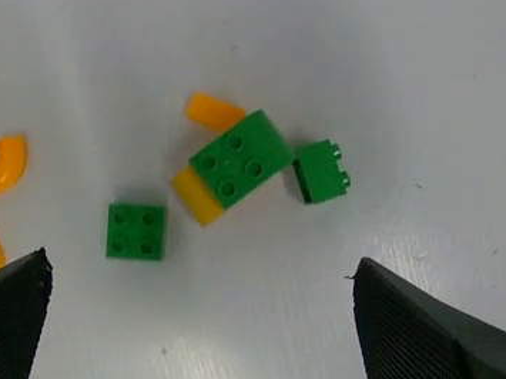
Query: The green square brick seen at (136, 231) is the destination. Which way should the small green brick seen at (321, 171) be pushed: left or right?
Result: left
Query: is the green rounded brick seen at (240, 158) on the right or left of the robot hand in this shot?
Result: right
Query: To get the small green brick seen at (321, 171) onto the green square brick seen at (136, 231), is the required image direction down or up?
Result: down
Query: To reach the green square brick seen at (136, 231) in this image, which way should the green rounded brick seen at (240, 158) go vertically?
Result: down
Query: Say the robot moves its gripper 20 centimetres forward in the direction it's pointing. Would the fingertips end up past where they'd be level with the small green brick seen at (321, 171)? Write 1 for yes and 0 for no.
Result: 1
